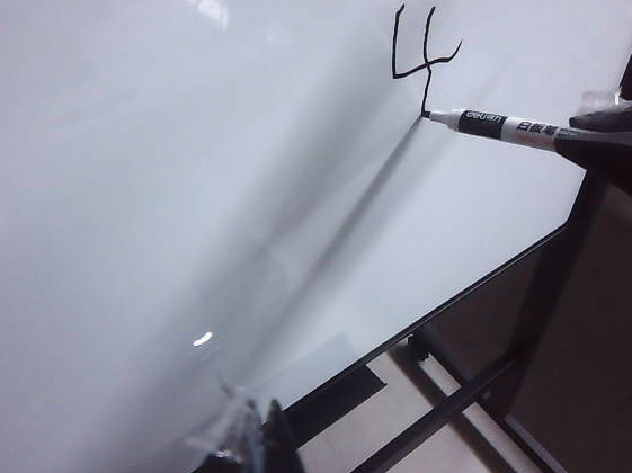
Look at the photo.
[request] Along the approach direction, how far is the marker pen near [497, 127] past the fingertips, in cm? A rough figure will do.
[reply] 23
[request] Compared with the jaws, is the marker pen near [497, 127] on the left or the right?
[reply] right
